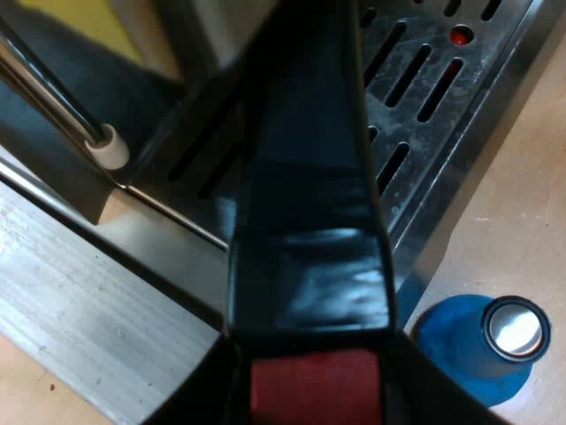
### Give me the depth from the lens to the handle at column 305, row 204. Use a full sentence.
The distance between the lens and the handle at column 305, row 204 is 8.6 cm.

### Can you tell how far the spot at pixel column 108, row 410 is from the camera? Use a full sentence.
From where the picture was taken, the spot at pixel column 108, row 410 is about 21.1 cm away.

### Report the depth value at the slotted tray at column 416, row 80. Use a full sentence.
The camera depth at the slotted tray at column 416, row 80 is 24.5 cm.

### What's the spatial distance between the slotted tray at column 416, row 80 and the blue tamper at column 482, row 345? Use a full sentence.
A string stretched from the slotted tray at column 416, row 80 to the blue tamper at column 482, row 345 would measure 12.1 cm.

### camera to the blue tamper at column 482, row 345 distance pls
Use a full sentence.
The z-distance from the camera to the blue tamper at column 482, row 345 is 19.3 cm.

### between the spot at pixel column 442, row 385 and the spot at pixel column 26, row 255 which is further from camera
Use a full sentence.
Between the spot at pixel column 442, row 385 and the spot at pixel column 26, row 255, the object deeper in the scene is the spot at pixel column 26, row 255.

